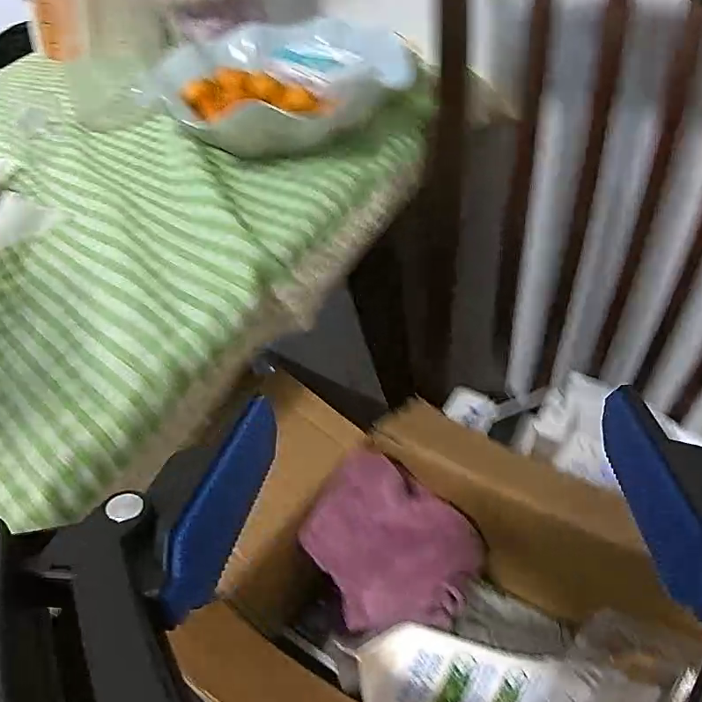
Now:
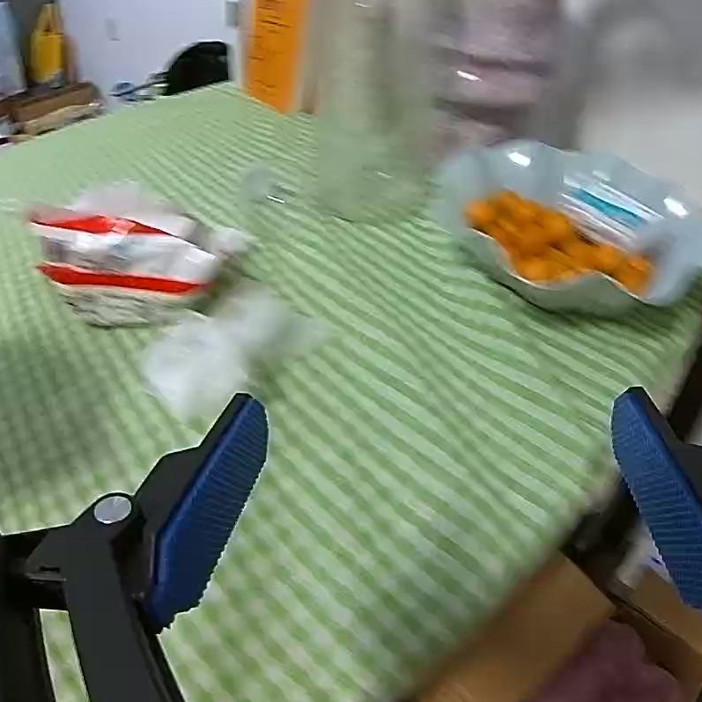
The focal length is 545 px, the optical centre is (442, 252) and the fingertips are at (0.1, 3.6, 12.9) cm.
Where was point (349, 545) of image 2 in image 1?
[50, 366]
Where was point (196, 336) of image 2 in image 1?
out of view
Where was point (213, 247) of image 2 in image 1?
out of view
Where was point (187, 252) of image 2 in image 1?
out of view
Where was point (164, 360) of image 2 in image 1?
out of view
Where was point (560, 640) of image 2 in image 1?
[312, 478]
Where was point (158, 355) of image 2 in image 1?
out of view
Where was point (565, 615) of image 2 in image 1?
[312, 448]
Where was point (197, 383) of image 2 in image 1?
out of view
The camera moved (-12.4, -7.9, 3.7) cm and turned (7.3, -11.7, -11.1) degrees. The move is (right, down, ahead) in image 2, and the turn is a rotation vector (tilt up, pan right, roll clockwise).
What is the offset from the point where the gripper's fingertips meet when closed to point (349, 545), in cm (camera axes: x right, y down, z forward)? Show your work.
In image 1: (50, 366)
Lens distortion: too large to triangulate
Depth by eye ~ 21.9 cm
Right of the camera ~ -4.2 cm
Down from the camera ~ 13.3 cm
From the fingertips = (right, down, depth) - fingertips = (-4.2, 13.3, 21.9) - (0.1, 3.6, 12.9) = (-4.3, 9.7, 9.0) cm
If I closed now, would that point be between the fingertips? no
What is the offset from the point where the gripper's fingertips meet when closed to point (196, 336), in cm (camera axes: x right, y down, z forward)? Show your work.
In image 1: out of view, so can't triangulate
Depth by eye ~ 27.6 cm
Right of the camera ~ -13.6 cm
Down from the camera ~ 4.7 cm
From the fingertips = (right, down, depth) - fingertips = (-13.6, 4.7, 27.6) - (0.1, 3.6, 12.9) = (-13.7, 1.1, 14.7) cm
If I closed now, would that point be between the fingertips? no
